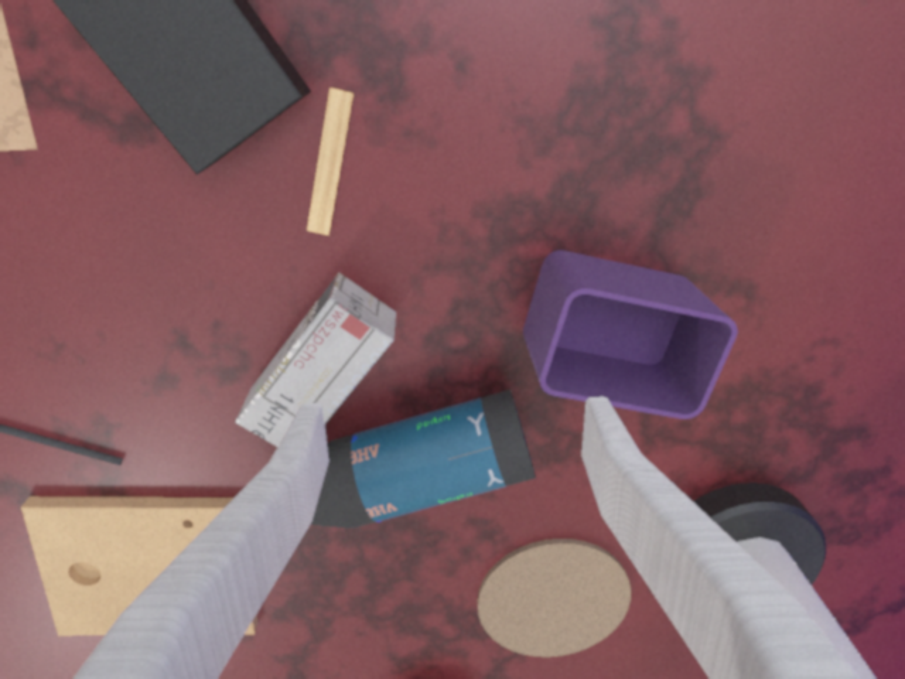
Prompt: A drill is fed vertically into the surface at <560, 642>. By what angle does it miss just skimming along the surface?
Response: 90°.

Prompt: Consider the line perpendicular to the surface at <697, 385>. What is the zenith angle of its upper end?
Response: 90°.

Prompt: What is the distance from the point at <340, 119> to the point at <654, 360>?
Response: 190 millimetres.

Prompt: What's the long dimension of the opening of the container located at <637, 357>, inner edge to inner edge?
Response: 71 millimetres.

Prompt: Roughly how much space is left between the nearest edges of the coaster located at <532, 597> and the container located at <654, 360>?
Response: 116 millimetres.

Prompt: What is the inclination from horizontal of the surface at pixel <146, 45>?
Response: 0°.

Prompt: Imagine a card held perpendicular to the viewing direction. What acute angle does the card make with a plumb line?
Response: 65°.

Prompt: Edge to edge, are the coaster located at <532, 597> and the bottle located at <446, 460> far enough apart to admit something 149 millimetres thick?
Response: No.

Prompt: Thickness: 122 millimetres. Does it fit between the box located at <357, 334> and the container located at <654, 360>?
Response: No.

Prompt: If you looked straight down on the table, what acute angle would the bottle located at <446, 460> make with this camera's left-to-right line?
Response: 17°.

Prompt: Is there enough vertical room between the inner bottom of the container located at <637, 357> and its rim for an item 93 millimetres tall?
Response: No.

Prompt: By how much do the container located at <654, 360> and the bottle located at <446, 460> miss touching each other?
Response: 20 millimetres.

